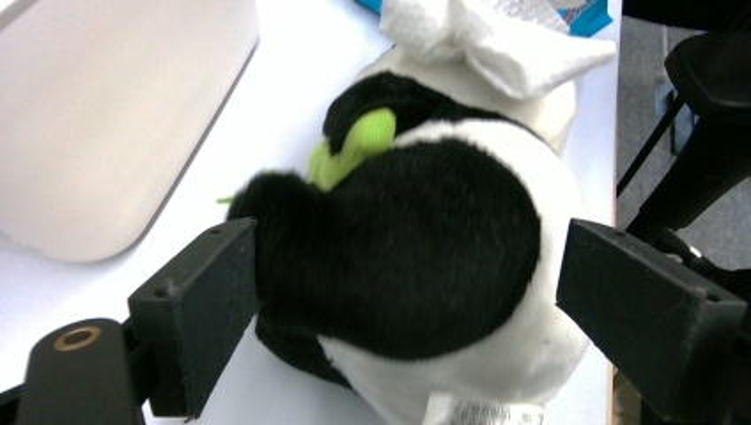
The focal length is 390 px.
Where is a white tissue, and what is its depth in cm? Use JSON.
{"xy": [503, 34], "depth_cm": 13.5}
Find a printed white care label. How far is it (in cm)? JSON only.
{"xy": [441, 404], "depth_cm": 12.0}
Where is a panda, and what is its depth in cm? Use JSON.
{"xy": [486, 192], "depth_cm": 11.0}
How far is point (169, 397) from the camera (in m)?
0.065
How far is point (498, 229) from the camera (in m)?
0.106
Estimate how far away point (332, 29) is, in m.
0.353
